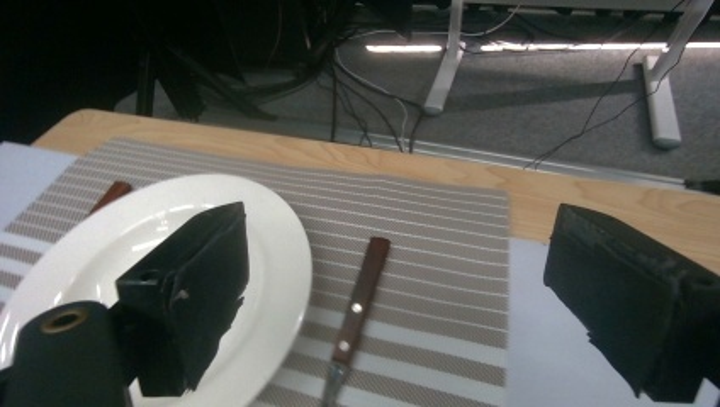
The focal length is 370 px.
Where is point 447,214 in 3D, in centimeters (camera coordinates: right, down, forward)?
(7.5, 1.0, 31.4)

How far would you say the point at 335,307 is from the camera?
0.27 meters

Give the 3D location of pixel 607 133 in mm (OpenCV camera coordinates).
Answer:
(825, -234, 1220)

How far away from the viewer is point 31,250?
329 millimetres

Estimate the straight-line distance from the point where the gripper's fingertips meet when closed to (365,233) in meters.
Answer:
0.19

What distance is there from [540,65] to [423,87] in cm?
48.8

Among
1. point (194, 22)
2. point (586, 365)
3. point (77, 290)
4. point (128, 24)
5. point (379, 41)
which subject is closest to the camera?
point (586, 365)

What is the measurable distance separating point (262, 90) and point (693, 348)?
160.5cm

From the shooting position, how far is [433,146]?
1.27m

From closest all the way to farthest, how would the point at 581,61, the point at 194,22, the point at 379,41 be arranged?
the point at 194,22
the point at 581,61
the point at 379,41

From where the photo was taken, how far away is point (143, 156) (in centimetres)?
40.5

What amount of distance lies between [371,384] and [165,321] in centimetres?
19.8

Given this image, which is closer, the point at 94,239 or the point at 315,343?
the point at 315,343

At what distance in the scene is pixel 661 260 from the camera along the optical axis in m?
0.07

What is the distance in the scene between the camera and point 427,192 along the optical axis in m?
0.34

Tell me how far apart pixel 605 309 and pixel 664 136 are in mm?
1427

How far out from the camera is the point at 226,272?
81 millimetres

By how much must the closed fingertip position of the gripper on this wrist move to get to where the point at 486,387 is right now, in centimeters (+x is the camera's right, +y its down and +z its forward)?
(6.9, 10.6, 11.1)

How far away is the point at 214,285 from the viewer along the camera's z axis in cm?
7.5

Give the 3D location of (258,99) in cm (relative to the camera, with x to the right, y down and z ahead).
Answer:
(-41.8, -43.4, 153.5)

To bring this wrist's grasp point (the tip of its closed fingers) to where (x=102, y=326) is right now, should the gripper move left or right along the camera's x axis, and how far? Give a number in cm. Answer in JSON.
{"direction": "left", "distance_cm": 4.8}

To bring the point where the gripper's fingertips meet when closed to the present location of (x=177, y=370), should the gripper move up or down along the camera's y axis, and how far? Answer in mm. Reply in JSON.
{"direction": "down", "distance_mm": 23}

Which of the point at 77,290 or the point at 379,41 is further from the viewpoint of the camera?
the point at 379,41

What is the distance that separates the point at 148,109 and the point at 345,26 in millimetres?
1030

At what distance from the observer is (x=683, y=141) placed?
1169 millimetres

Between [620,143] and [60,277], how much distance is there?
1.43 meters

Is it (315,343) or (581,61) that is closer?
(315,343)
